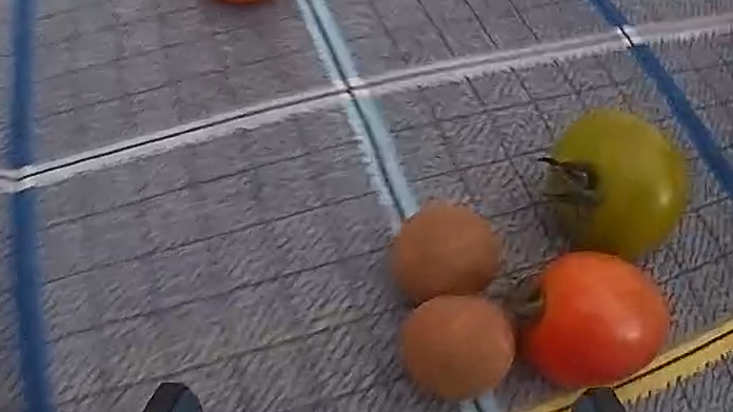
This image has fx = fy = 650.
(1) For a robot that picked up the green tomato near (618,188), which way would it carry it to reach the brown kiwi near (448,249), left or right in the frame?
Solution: left
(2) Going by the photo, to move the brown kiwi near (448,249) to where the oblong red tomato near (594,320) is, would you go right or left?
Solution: right
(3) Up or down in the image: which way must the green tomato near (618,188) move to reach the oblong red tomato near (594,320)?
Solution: down
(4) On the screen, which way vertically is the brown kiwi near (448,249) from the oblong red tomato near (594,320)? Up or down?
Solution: up
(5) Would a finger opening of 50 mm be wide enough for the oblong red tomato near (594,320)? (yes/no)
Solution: yes
